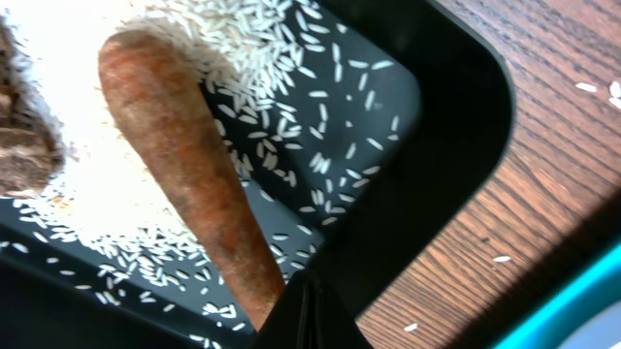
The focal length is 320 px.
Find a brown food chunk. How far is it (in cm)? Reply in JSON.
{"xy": [24, 153], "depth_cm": 10.6}
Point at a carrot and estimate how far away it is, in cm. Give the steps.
Position in the image: (160, 112)
Endpoints: (164, 192), (230, 161)
Apparent size = sqrt((230 - 164)^2 + (192 - 161)^2) = 73 px
True size ≈ 2.2 cm
Depth = focal length * true size / apparent size = 320 * 2.2 / 73 = 9.6 cm
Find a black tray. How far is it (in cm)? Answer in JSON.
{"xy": [453, 101], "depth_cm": 9.9}
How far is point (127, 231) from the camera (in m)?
0.136
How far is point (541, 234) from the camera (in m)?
0.137
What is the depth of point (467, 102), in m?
0.092
